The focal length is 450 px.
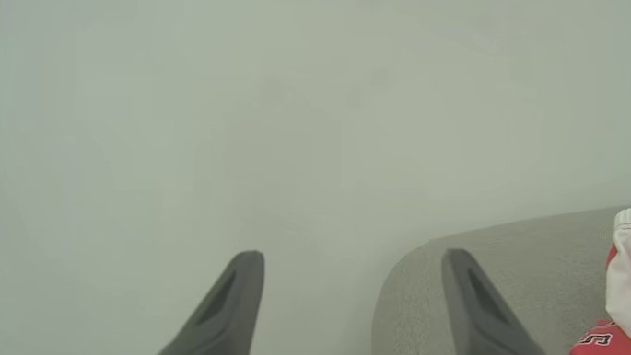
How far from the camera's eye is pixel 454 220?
1.762 ft

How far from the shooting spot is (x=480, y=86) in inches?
19.12

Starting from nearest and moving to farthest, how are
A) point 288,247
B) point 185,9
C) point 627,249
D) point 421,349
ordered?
point 627,249 < point 421,349 < point 185,9 < point 288,247

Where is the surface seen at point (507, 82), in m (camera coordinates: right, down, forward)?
(0.204, -0.102, 0.481)

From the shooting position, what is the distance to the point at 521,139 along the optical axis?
49.9cm

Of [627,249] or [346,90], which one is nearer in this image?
[627,249]

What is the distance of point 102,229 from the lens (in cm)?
57.0

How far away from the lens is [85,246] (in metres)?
0.58

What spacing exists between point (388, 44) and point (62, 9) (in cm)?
31.8

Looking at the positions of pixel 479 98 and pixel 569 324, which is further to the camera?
pixel 479 98

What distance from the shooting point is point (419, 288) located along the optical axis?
0.40m

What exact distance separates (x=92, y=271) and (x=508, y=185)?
0.53 metres

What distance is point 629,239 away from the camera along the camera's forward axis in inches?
9.88

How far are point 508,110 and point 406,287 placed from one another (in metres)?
0.23

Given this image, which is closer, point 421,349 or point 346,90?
point 421,349

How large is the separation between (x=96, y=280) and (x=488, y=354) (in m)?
0.61

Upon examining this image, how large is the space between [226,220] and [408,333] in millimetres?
277

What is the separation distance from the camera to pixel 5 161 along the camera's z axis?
548mm

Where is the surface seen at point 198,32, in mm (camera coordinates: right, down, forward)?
(-113, -140, 489)

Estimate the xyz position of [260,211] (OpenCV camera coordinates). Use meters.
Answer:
(-0.065, 0.042, 0.550)

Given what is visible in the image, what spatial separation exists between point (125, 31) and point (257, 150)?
0.550 ft

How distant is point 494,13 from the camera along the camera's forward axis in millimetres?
461

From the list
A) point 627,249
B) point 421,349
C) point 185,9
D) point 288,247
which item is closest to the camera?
point 627,249
